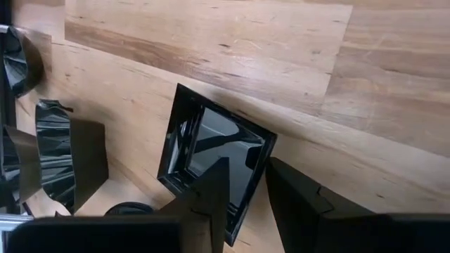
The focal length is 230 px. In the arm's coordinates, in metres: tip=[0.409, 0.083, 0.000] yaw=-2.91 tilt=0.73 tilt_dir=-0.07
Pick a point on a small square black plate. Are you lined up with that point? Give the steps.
Small square black plate: pixel (211, 150)
Going straight down, the gripper lands at: (251, 165)
Gap right in the picture ≈ -0.025 m
Gap up in the picture ≈ 0.002 m
Picture right, in the arm's axes = (cos(yaw), sin(yaw)) = (cos(-2.91), sin(-2.91)) = (-0.973, -0.230)
Picture up, in the arm's axes = (-sin(yaw), cos(yaw)) = (0.230, -0.973)
Move = gap right · picture right + gap up · picture up = -0.025 · (-0.973, -0.230) + 0.002 · (0.230, -0.973) = (0.025, 0.004) m
Goal = tip + move = (0.409, 0.083) + (0.025, 0.004) = (0.434, 0.087) m
Distance to move = √(0.025² + 0.004²) = 0.025 m
Lined up (within 0.02 m)? 0.025 ≥ 0.02, so no
